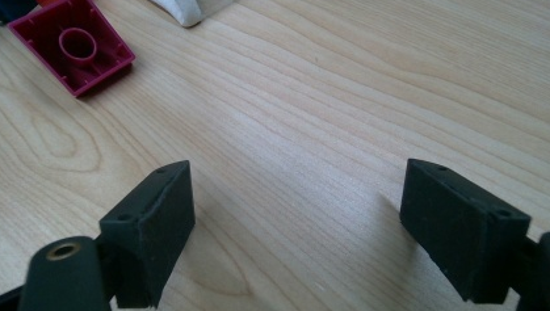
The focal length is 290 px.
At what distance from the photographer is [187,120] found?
0.124 metres

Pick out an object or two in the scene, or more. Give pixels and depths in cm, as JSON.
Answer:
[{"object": "dark red brick", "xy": [75, 49], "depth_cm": 12.6}]

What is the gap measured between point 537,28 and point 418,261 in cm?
15.4

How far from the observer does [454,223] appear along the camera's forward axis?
67 mm

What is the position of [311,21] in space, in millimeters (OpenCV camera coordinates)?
(20, -74, 158)

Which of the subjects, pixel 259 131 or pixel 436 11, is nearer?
pixel 259 131

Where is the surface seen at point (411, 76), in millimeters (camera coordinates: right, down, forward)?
(66, -38, 138)

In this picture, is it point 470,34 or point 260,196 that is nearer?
point 260,196

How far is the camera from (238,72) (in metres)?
0.138

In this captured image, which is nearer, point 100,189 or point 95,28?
point 100,189

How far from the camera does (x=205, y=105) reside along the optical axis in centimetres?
12.8

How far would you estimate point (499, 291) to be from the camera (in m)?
0.062

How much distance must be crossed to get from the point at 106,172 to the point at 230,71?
0.071m

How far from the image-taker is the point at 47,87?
13.3 cm

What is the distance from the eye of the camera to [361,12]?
162mm

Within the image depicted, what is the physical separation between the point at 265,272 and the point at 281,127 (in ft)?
0.191

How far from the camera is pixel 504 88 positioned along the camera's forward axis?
0.441ft

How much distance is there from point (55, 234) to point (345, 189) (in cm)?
10.5
